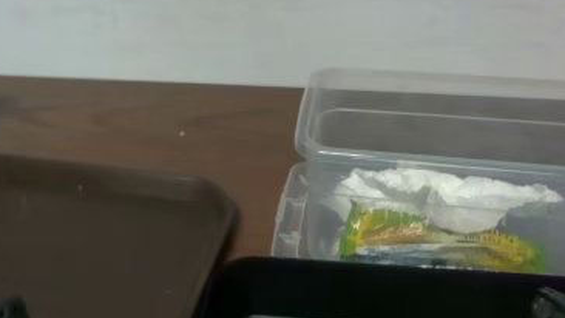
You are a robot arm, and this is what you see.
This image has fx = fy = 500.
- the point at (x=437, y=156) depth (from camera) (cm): 40
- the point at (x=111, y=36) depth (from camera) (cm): 60
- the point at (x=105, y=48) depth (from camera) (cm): 61
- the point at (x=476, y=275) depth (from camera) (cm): 29
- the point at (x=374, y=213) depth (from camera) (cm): 36
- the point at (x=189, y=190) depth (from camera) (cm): 41
